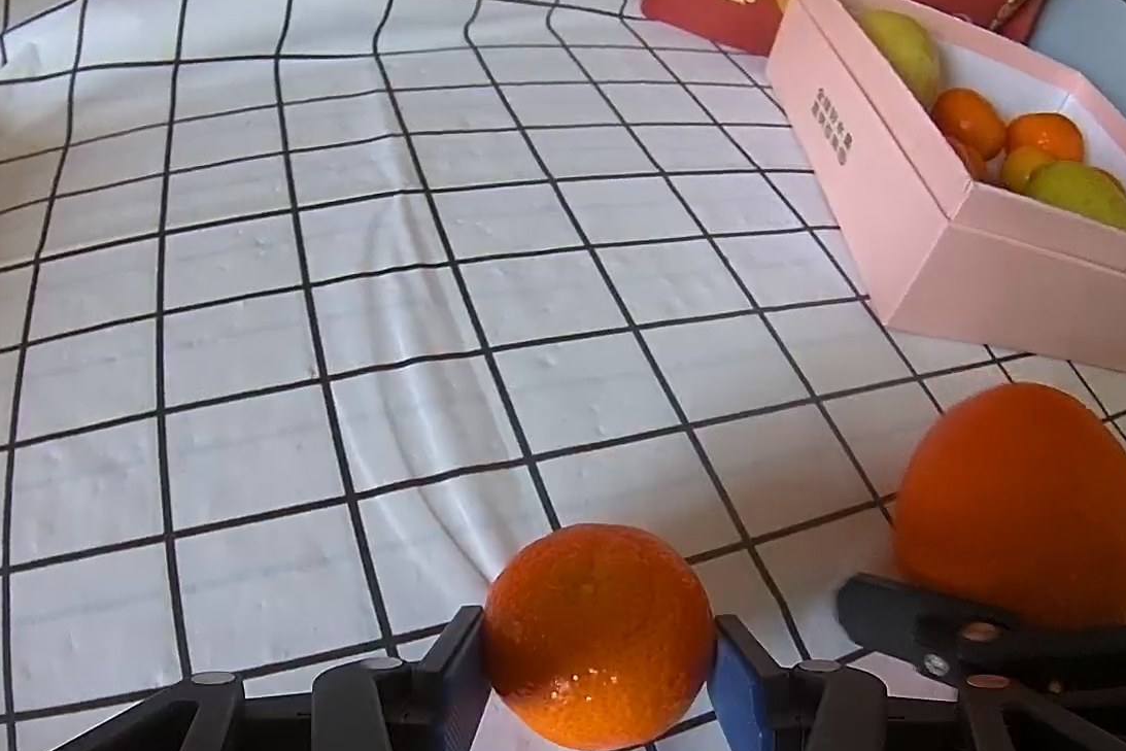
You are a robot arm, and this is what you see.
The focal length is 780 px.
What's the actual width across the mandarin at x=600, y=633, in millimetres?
41 millimetres
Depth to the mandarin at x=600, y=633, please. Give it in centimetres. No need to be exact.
13 centimetres
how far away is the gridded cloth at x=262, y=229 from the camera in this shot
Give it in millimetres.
236 millimetres
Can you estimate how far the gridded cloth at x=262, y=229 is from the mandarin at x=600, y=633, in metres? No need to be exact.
0.19 metres
